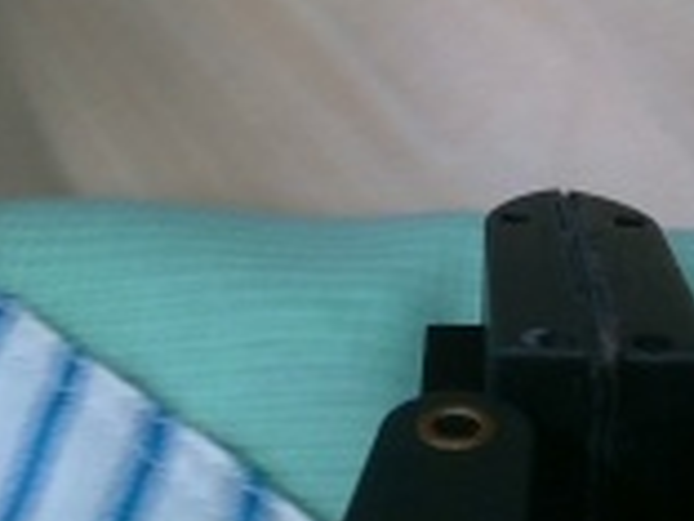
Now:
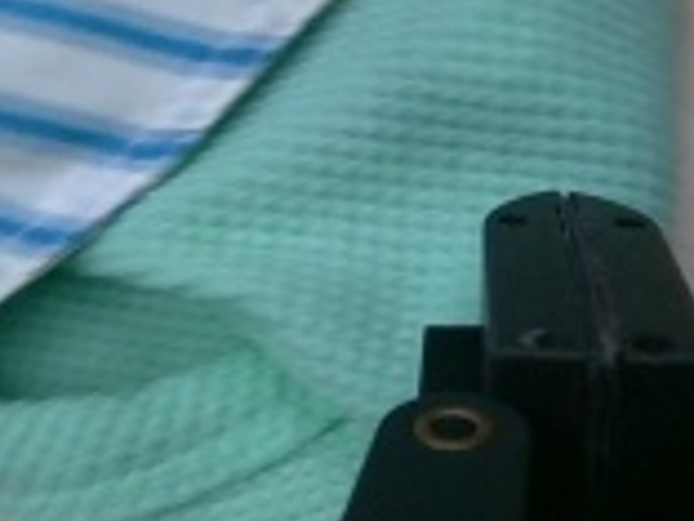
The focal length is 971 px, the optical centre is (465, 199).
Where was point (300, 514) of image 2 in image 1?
out of view
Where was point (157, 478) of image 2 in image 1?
out of view
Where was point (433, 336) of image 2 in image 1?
on the gripper
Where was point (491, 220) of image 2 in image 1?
on the gripper
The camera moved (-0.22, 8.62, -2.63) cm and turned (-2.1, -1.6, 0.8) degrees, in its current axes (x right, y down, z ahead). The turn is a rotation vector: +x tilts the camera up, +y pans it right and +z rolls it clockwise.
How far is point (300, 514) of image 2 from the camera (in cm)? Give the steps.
Match in image 1: out of view, so can't triangulate
Depth by eye ≈ 9.6 cm
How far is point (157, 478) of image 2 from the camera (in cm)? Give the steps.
Match in image 1: out of view, so can't triangulate
Depth by eye ≈ 9.8 cm
